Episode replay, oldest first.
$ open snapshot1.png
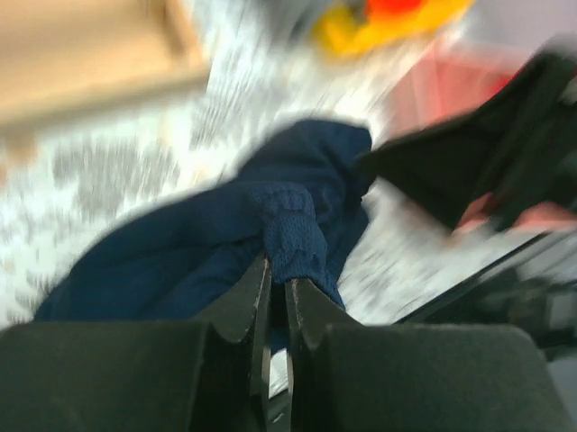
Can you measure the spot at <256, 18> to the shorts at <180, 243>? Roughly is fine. Approximately 361 millimetres.
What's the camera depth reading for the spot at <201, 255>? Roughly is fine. I'd estimate 237 millimetres.
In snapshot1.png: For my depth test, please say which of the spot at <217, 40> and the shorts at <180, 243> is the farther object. the spot at <217, 40>
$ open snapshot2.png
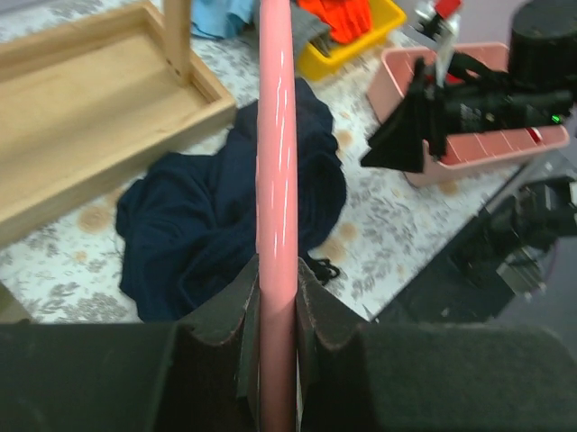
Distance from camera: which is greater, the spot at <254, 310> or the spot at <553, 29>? The spot at <553, 29>, by depth.
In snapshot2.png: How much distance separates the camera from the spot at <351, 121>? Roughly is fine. About 622 millimetres.
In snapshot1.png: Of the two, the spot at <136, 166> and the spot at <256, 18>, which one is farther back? Farther: the spot at <256, 18>
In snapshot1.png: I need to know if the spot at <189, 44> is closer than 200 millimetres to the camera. no
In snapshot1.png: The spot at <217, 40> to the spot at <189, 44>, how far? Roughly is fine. About 78 millimetres.
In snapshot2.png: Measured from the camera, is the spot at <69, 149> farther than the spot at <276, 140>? yes
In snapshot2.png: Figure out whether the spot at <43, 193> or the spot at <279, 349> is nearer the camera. The spot at <279, 349> is closer to the camera.
